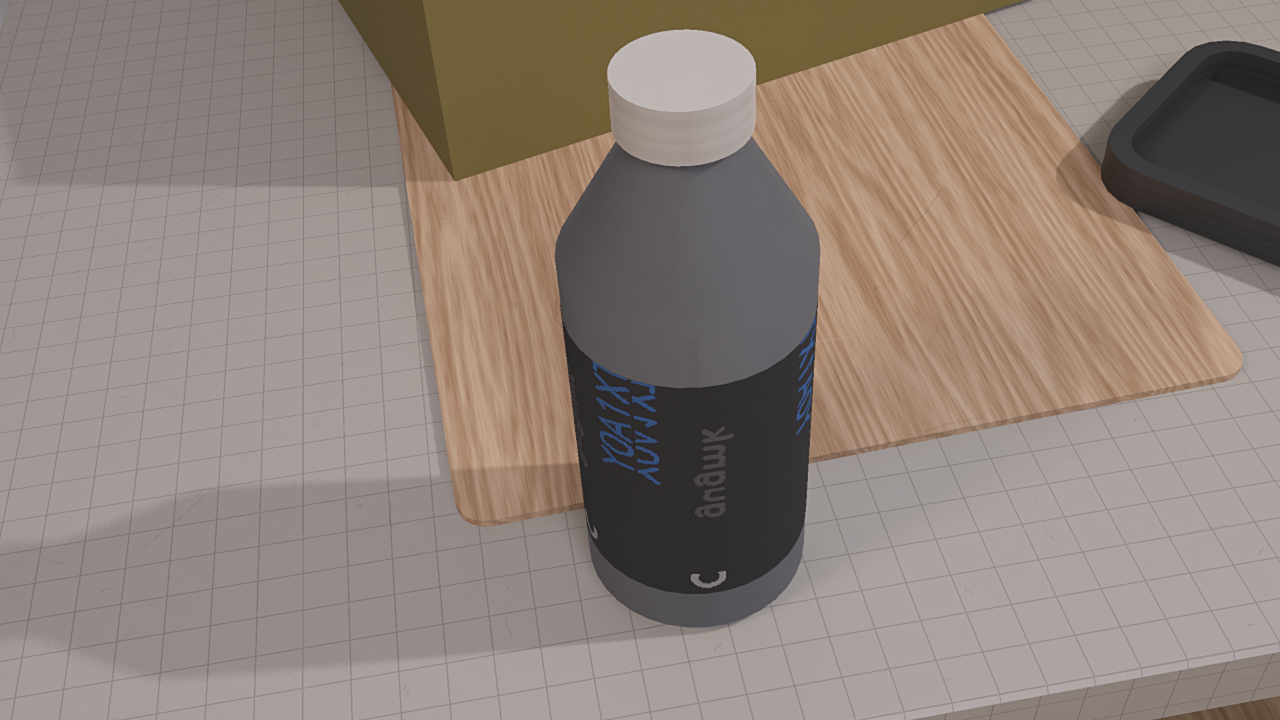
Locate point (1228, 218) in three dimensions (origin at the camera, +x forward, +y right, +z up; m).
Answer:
(0.455, 0.194, 0.047)

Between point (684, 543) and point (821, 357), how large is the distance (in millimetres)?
115

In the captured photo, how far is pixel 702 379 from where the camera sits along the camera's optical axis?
29.8 centimetres

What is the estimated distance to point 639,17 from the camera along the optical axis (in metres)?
0.497

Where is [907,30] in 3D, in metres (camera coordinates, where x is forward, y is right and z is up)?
(0.559, 0.109, 0.134)

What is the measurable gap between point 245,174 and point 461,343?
0.135m

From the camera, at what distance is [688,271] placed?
286mm

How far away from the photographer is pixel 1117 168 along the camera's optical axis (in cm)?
47.6

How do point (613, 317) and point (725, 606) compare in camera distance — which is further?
point (725, 606)

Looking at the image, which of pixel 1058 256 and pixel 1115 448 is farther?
pixel 1058 256

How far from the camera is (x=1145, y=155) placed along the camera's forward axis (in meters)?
0.494

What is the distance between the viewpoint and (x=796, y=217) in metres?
0.300

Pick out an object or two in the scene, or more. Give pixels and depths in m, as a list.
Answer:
- bottle [690,340]: 0.290 m

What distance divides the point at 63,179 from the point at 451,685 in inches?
11.16

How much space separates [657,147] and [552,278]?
0.640 feet

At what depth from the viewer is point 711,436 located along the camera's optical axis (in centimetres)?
31.1

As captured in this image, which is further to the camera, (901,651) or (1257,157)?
(1257,157)

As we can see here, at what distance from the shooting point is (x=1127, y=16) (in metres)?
0.570
